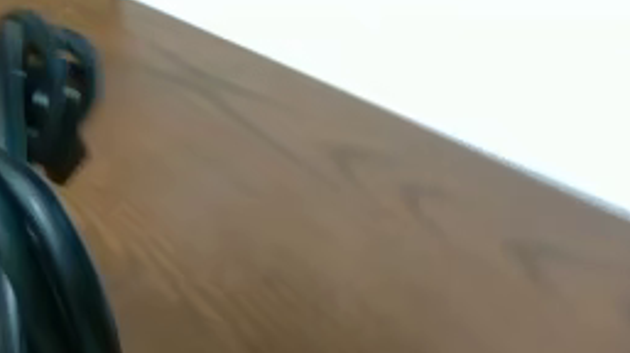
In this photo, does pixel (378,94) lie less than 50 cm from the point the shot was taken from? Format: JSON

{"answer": false}

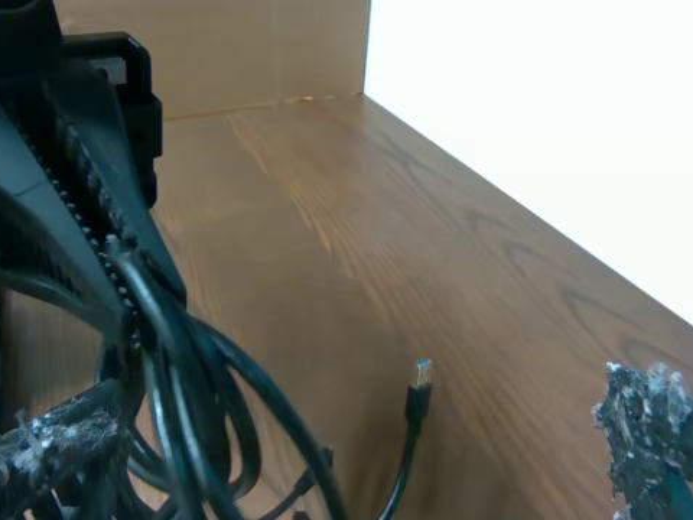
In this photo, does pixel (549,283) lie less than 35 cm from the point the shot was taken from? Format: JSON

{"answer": false}

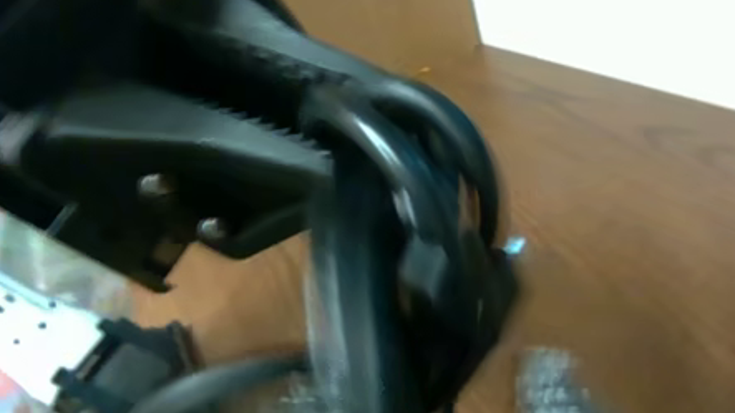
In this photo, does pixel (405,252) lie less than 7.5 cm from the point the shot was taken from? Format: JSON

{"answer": false}

